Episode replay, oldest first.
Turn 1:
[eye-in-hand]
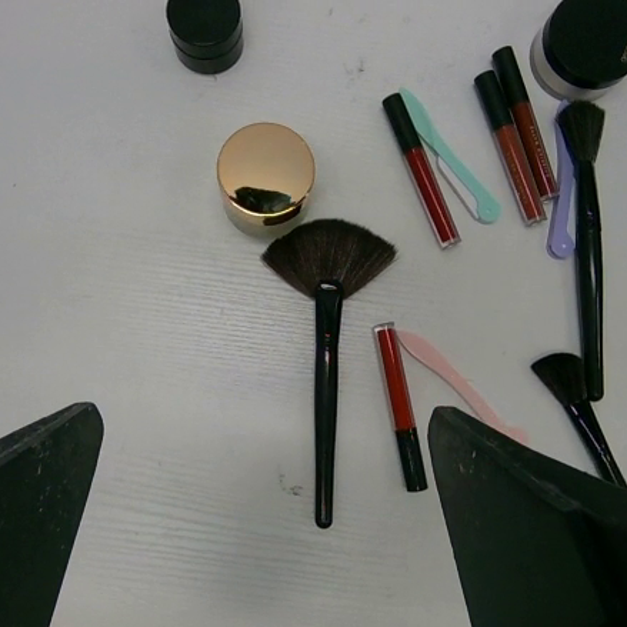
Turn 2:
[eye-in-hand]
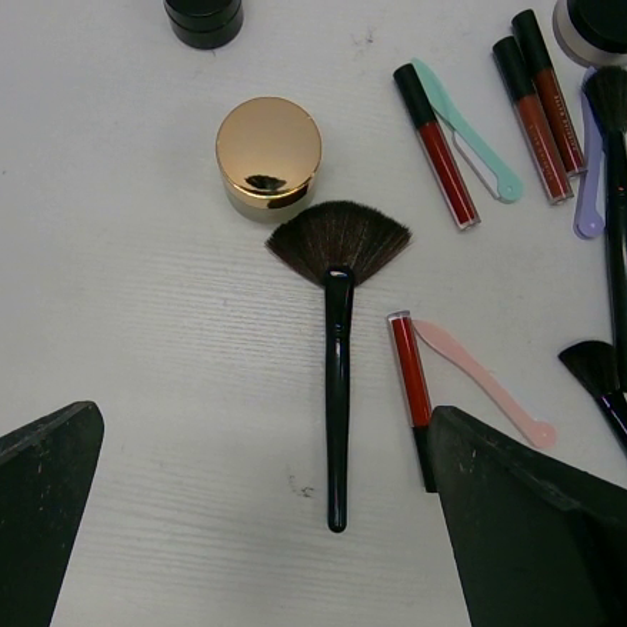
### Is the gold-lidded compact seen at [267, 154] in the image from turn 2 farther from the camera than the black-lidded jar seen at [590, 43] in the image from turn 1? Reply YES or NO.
NO

